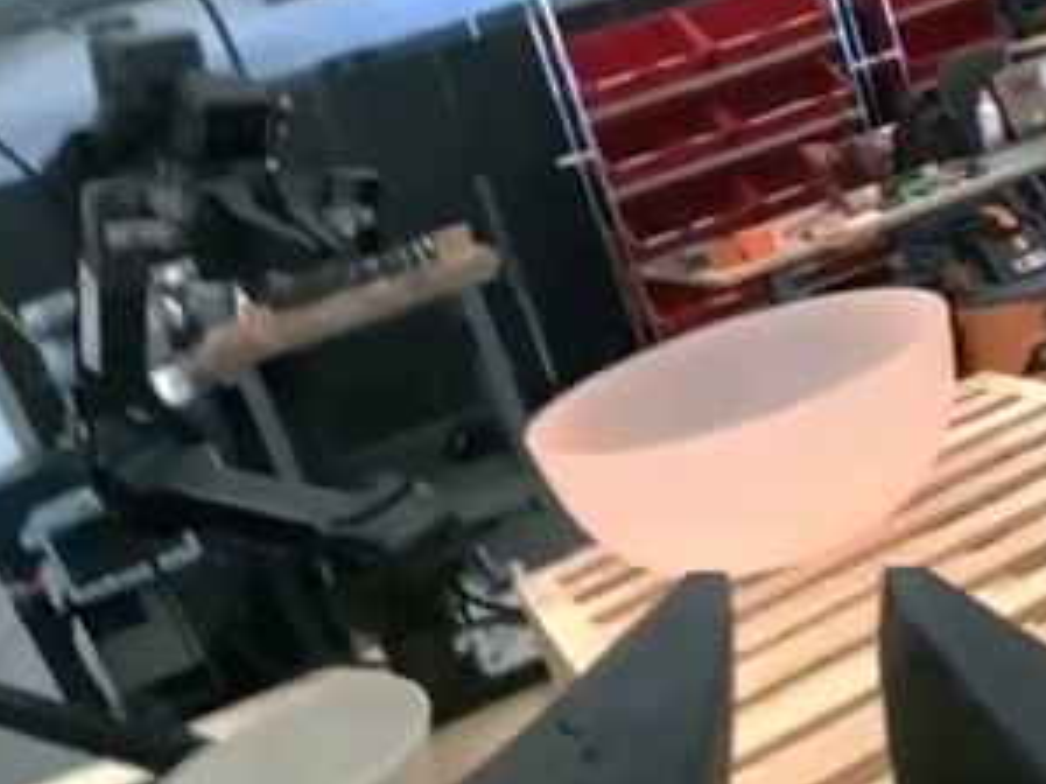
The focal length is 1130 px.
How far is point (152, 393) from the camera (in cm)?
86.8
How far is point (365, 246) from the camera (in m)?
0.734
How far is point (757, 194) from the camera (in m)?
4.188
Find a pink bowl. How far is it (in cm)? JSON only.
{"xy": [736, 449], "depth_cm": 36.5}
